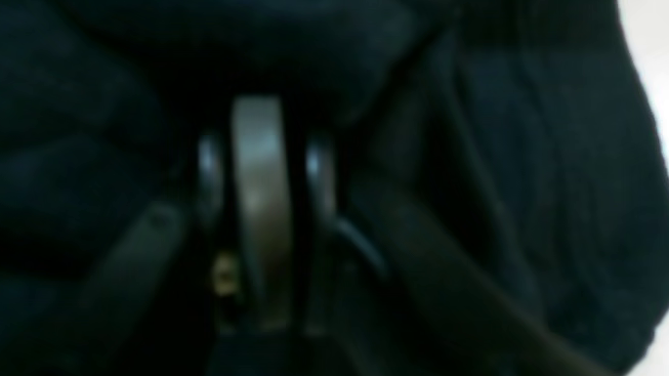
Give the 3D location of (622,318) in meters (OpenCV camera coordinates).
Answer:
(0.064, 0.029, 0.132)

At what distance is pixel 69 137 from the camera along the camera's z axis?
115 mm

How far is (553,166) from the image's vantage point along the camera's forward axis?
129 mm

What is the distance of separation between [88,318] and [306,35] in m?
0.066

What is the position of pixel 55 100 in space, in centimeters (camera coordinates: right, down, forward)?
(-5.9, -1.8, 11.3)

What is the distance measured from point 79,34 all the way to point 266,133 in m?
0.052

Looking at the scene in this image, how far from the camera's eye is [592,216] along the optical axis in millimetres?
131

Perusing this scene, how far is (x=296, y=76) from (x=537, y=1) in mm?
59

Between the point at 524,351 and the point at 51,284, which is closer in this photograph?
the point at 524,351

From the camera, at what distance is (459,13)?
12.4cm

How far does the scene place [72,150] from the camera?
115 millimetres

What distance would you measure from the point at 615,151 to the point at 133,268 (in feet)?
0.355

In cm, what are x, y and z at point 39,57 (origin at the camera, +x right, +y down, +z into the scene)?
(-6.1, -2.7, 11.1)

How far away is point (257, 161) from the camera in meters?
0.091

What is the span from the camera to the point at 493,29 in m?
0.127

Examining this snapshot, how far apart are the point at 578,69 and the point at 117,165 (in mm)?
104

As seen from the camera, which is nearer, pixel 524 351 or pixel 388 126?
pixel 524 351

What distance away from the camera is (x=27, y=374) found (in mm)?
54

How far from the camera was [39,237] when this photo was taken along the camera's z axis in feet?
0.376
